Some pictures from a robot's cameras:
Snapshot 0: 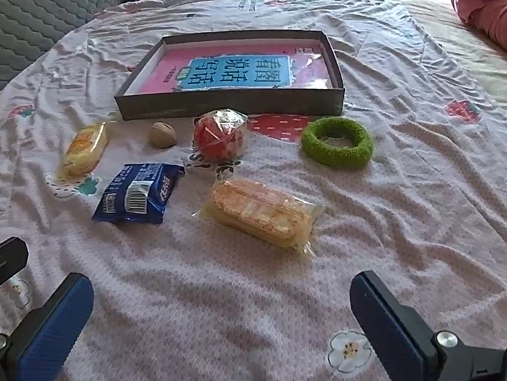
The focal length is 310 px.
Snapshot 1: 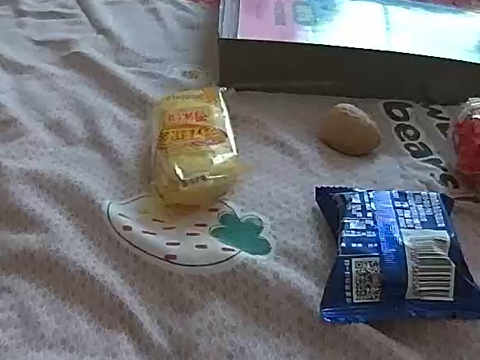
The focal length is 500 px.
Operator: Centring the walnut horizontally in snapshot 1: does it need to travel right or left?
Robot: left
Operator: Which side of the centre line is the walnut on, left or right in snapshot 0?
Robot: left
